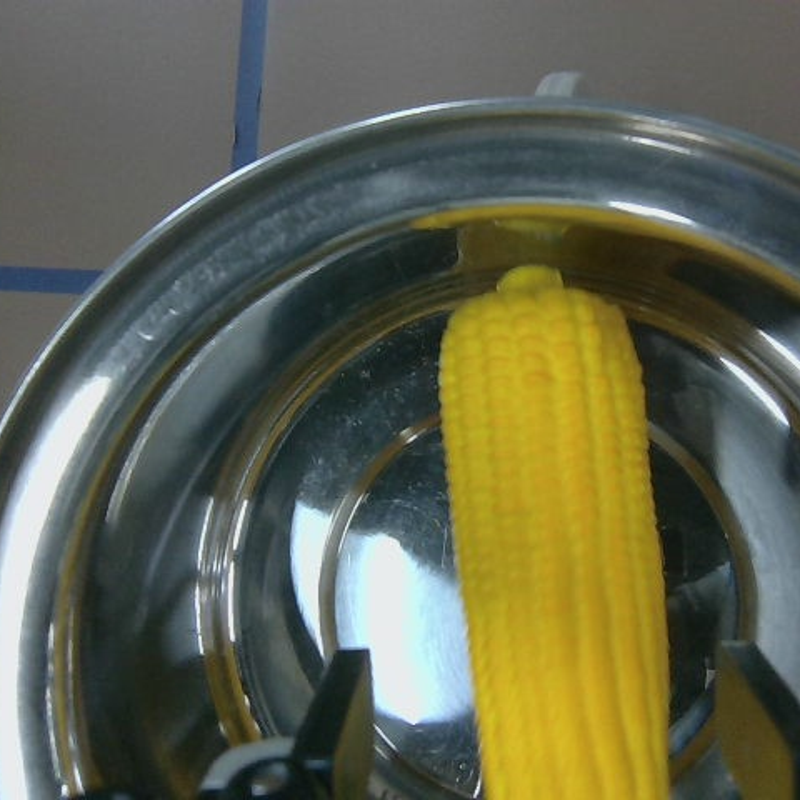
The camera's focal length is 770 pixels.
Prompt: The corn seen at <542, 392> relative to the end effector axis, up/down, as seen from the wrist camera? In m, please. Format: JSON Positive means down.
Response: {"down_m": -0.06}

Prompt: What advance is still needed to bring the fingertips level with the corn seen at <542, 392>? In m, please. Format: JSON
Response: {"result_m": 0.04}

